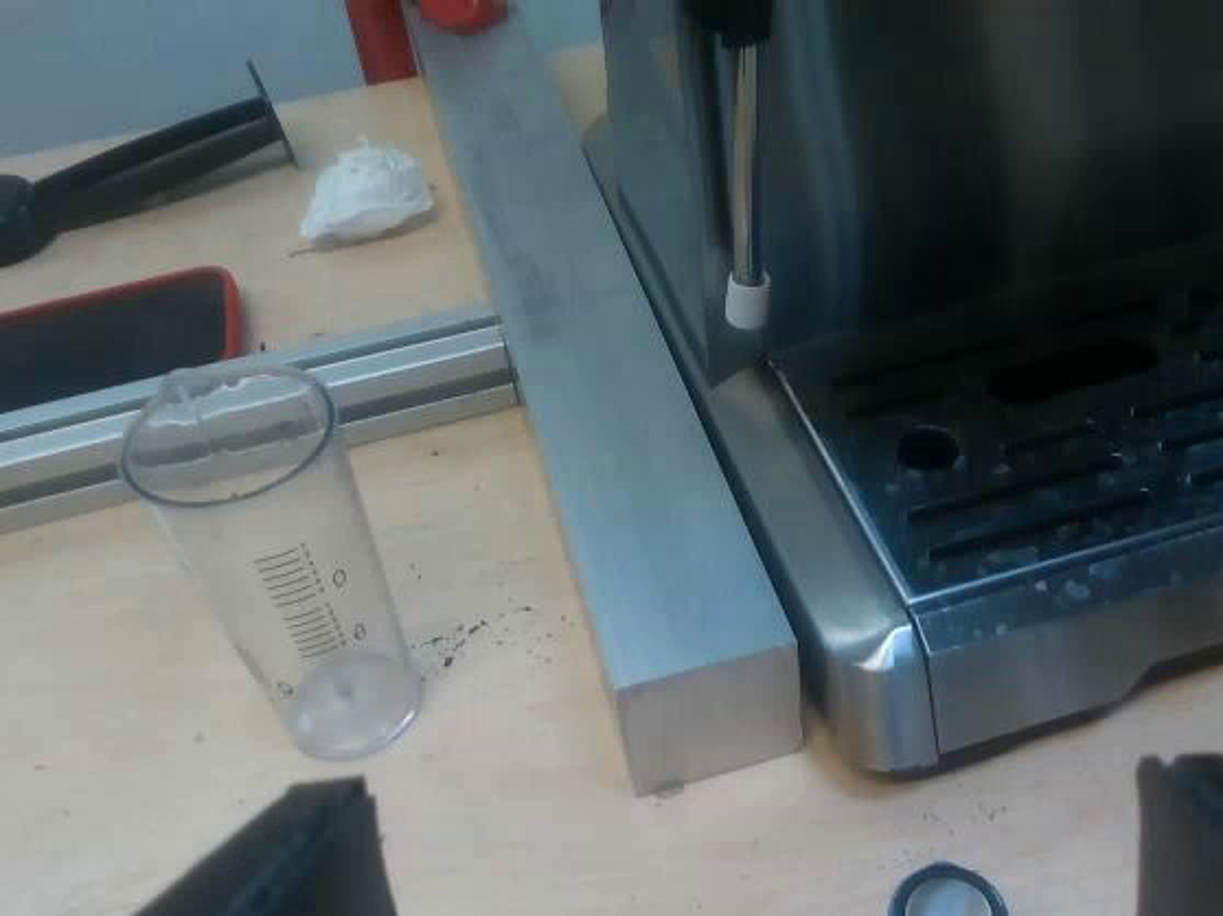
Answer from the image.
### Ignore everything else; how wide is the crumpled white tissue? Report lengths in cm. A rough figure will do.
5 cm.

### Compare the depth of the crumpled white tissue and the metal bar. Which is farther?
The crumpled white tissue.

